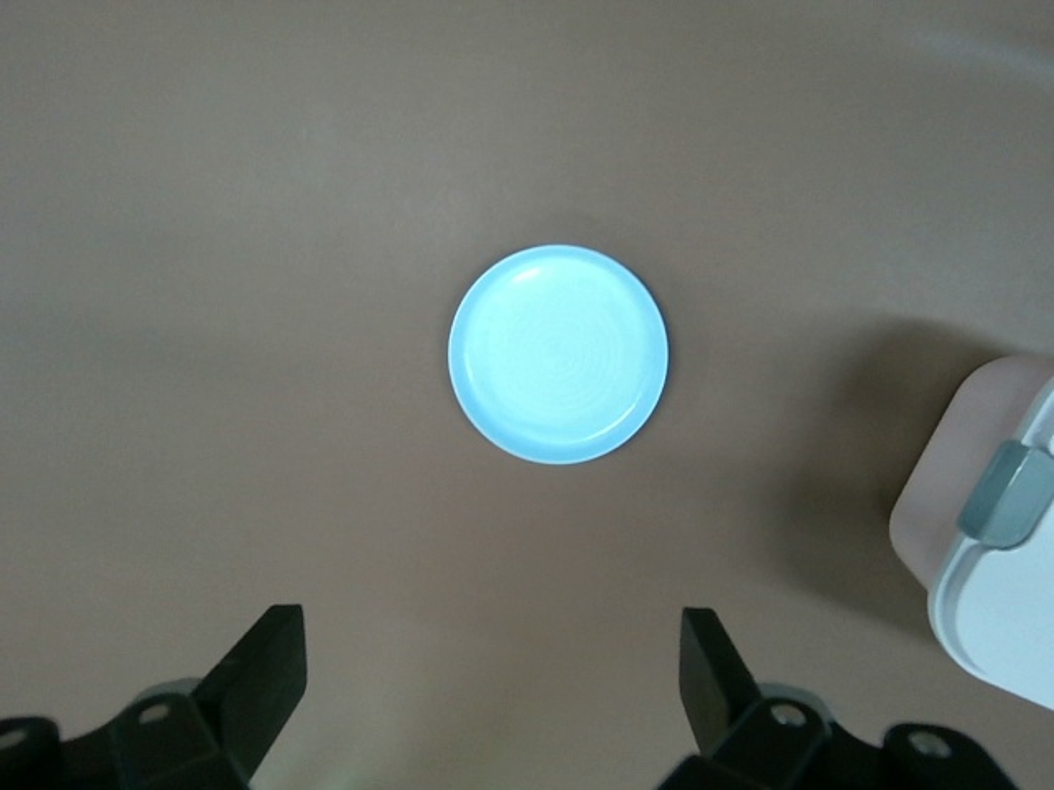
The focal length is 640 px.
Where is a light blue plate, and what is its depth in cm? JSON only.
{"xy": [557, 333], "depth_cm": 54.8}
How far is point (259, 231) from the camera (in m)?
0.568
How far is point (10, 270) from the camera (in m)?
0.603
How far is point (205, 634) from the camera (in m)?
0.656
